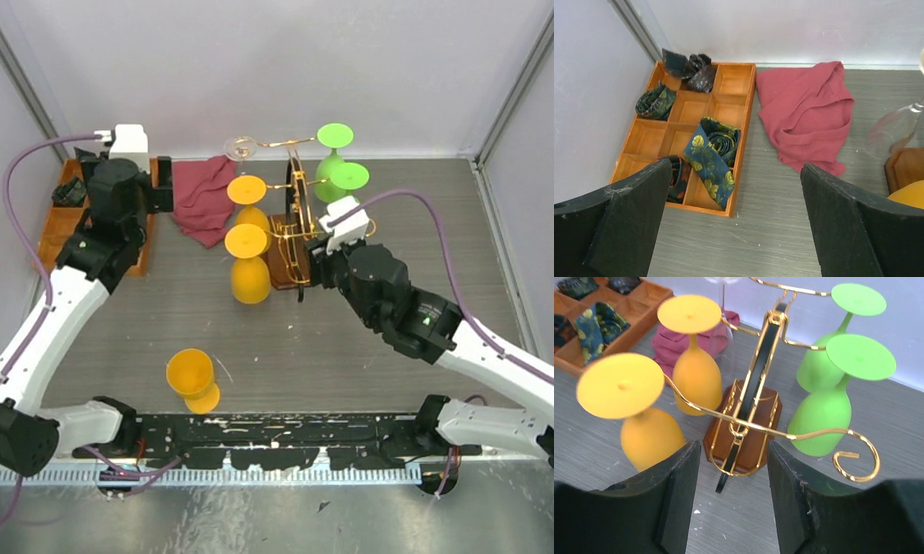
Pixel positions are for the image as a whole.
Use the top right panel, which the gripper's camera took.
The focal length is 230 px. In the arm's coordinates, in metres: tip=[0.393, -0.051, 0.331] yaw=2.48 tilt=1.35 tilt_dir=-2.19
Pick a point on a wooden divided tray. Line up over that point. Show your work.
Wooden divided tray: pixel (742, 132)
Where the gripper would land: (761, 221)
Error right in the image ≈ -0.031 m
Error up in the image ≈ 0.166 m
Image right, in the arm's axes = (cos(yaw), sin(yaw)) = (cos(2.48), sin(2.48)) = (-0.789, 0.614)
Image up, in the arm's axes = (-sin(yaw), cos(yaw)) = (-0.614, -0.789)
Move = error right * image right + error up * image up = -0.031 * (-0.789, 0.614) + 0.166 * (-0.614, -0.789) = (-0.077, -0.150) m
Goal = tip + move = (0.393, -0.051) + (-0.077, -0.150) = (0.316, -0.201) m
Distance to move = sqrt((-0.077)^2 + (-0.150)^2) = 0.169 m
Lined up to begin with (within 0.02 m)? 0.169 >= 0.02, so no
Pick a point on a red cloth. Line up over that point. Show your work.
Red cloth: pixel (805, 115)
Where the gripper would land: (761, 221)
Error right in the image ≈ 0.101 m
Error up in the image ≈ 0.207 m
Image right, in the arm's axes = (cos(yaw), sin(yaw)) = (cos(2.48), sin(2.48)) = (-0.789, 0.614)
Image up, in the arm's axes = (-sin(yaw), cos(yaw)) = (-0.614, -0.789)
Move = error right * image right + error up * image up = 0.101 * (-0.789, 0.614) + 0.207 * (-0.614, -0.789) = (-0.207, -0.101) m
Goal = tip + move = (0.393, -0.051) + (-0.207, -0.101) = (0.186, -0.152) m
Distance to move = sqrt((-0.207)^2 + (-0.101)^2) = 0.230 m
Lined up to begin with (within 0.02 m)? 0.230 >= 0.02, so no
